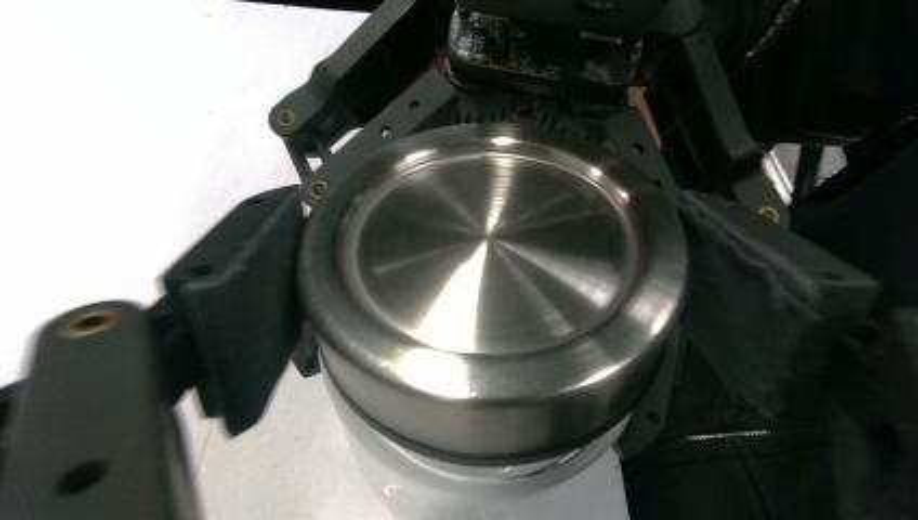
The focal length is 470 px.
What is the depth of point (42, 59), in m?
0.379
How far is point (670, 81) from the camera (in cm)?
12.6
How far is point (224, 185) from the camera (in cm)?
31.4
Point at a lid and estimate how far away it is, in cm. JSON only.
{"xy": [492, 265], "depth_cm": 8.1}
